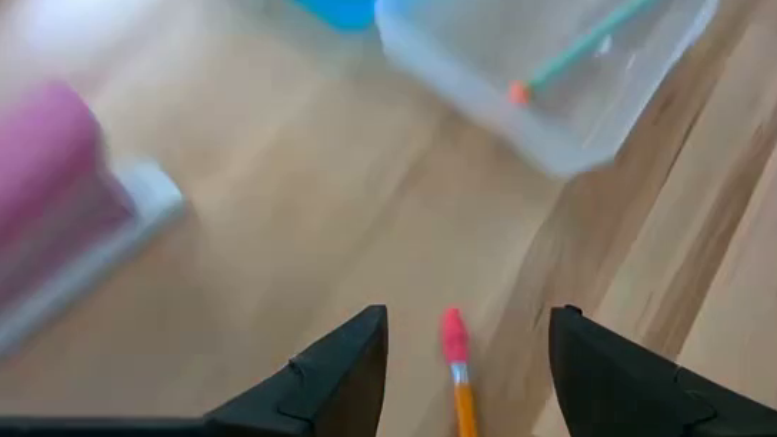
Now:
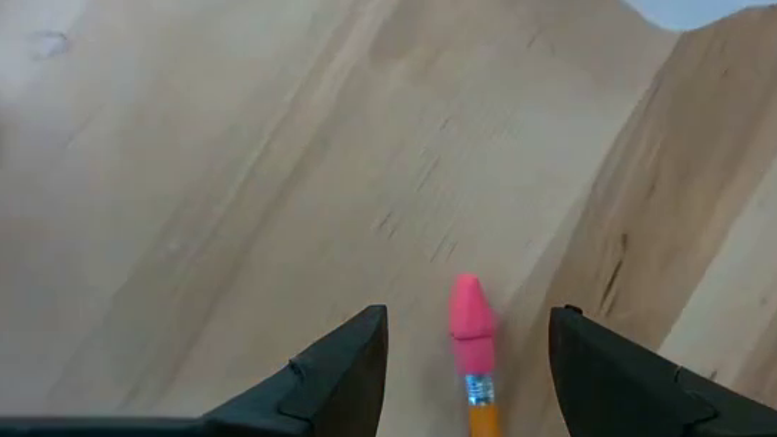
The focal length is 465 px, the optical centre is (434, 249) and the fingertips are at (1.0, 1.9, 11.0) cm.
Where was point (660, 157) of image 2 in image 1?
[560, 250]
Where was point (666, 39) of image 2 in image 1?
[556, 186]
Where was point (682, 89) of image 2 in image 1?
[568, 213]
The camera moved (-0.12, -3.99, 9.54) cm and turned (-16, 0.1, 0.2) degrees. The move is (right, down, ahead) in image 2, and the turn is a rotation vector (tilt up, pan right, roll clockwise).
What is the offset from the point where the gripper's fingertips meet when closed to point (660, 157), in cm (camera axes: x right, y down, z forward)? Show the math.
Match in image 1: (560, 250)
Lens distortion: small
Corrected for the turn = (560, 250) rotated by (16, -0.1, -0.2) degrees = (564, 116)
Shift in x = 564 - 660 = -96 px
Pixels from centre = 564 - 434 = 130 px
Depth = (focal length * move right - pixels from centre * move ahead) / shift = (465 * (-0.12) - 130 * 9.54) / (-96) = (-55.8 - 1240.2) / (-96) = -1296 / (-96) = 13.5 cm
Right of the camera = (x - centre x) * depth / focal length = (660 - 434) * 13.5 / 465 = 6.6 cm
Down from the camera = (y - centre y) * depth / focal length = (157 - 249) * 13.5 / 465 = -2.7 cm
Offset = (right, down, depth) - fingertips = (6.6, -2.7, 13.5) - (1.0, 1.9, 11.0) = (5.6, -4.6, 2.5) cm
Would the fingertips close on that exact spot? no
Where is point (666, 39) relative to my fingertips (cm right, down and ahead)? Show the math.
Match in image 1: (556, 186)
Lens distortion: small
Corrected for the turn = (556, 186) rotated by (16, -0.1, -0.2) degrees = (565, 44)
Shift in x = 565 - 666 = -101 px
Pixels from centre = 565 - 434 = 131 px
Depth = (focal length * move right - pixels from centre * move ahead) / shift = (465 * (-0.12) - 131 * 9.54) / (-101) = (-55.8 - 1249.74) / (-101) = -1305.54 / (-101) = 12.9 cm
Right of the camera: about 6.5 cm
Down from the camera: about -6.0 cm
Offset = (right, down, depth) - fingertips = (6.5, -6.0, 12.9) - (1.0, 1.9, 11.0) = (5.5, -7.9, 1.9) cm
Would the fingertips close on that exact spot? no
